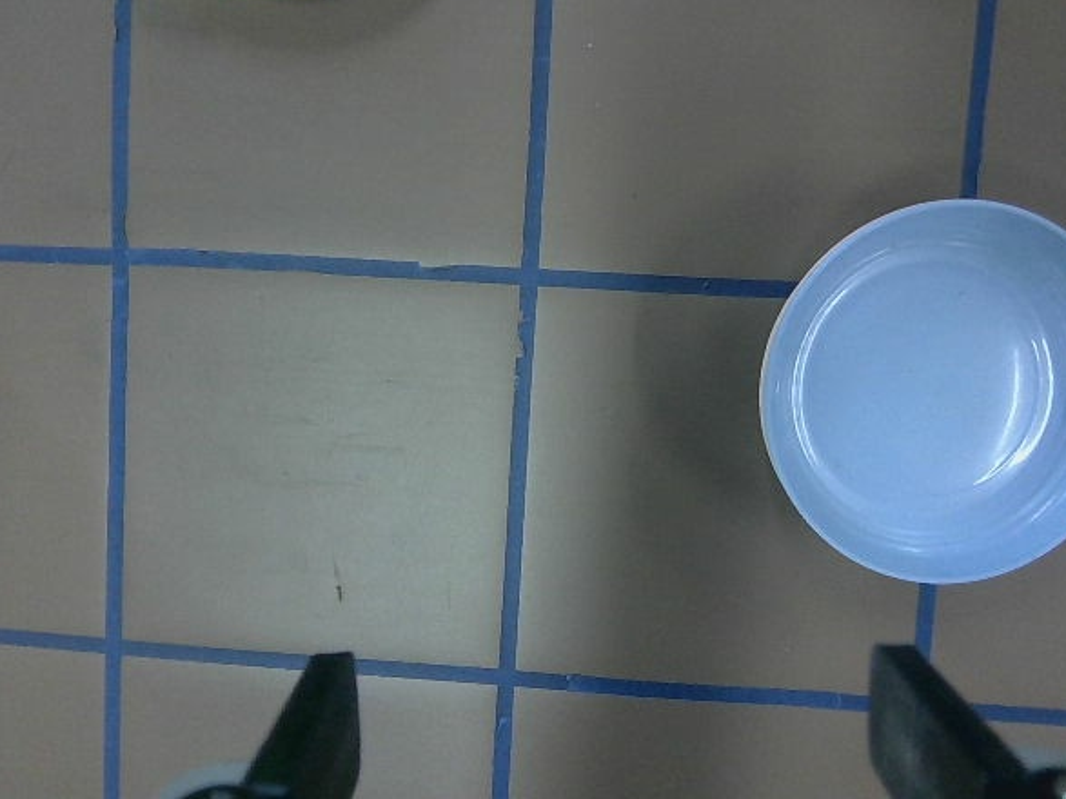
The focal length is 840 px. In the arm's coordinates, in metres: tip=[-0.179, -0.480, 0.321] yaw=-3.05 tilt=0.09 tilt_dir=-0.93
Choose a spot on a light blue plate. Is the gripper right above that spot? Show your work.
Light blue plate: at (939, 382)
Where the gripper would land: (595, 443)
Error right in the picture ≈ 0.193 m
Error up in the picture ≈ 0.033 m
Picture right, in the arm's axes = (cos(yaw), sin(yaw)) = (cos(-3.05), sin(-3.05)) = (-0.996, -0.091)
Picture up, in the arm's axes = (-sin(yaw), cos(yaw)) = (0.091, -0.996)
Move = error right · picture right + error up · picture up = 0.193 · (-0.996, -0.091) + 0.033 · (0.091, -0.996) = (-0.189, -0.050) m
Target = tip + move = (-0.179, -0.480) + (-0.189, -0.050) = (-0.368, -0.530) m
Length of the move = √((-0.189)² + (-0.050)²) = 0.196 m
Lined up (within 0.02 m)? 0.196 ≥ 0.02, so no
